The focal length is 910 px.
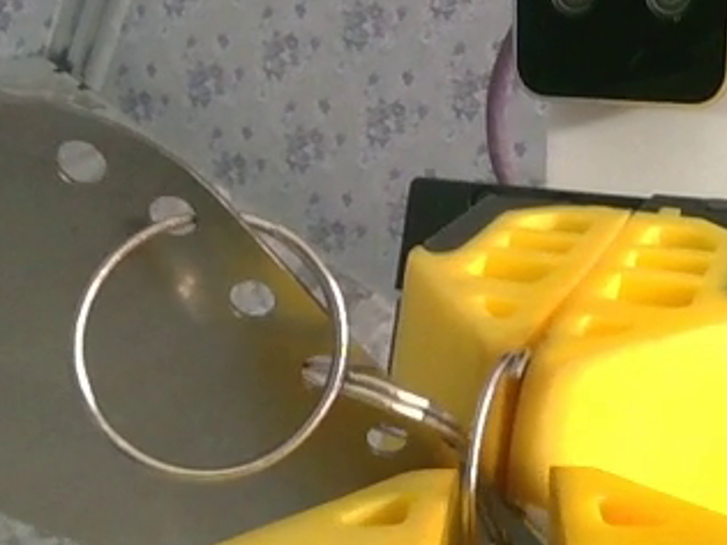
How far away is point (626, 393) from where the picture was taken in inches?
3.73

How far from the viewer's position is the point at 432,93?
76.8 centimetres

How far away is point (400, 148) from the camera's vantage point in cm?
79.8

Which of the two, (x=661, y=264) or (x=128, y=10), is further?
(x=128, y=10)

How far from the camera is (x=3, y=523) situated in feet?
1.539

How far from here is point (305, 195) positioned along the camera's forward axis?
33.72 inches

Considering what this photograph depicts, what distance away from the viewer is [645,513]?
3.11 inches

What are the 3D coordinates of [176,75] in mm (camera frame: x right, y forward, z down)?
(-176, 877, -189)

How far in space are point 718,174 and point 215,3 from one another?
734mm

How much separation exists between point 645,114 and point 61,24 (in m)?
0.807

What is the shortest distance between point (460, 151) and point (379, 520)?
2.321 ft

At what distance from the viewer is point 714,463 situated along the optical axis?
0.101m

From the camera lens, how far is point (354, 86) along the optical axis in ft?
2.621

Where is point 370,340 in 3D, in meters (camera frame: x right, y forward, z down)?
(0.007, 0.700, 0.050)

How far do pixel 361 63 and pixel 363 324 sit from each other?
0.770 ft

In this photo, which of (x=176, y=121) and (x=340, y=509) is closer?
(x=340, y=509)

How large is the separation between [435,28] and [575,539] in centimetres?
71.2

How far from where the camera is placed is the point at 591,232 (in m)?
0.136

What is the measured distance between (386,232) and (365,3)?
0.205 meters

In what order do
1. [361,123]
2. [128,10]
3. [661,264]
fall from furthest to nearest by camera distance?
[128,10]
[361,123]
[661,264]

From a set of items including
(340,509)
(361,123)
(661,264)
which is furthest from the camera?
(361,123)

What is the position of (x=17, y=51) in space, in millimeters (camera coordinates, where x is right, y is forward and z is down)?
(-313, 856, -203)
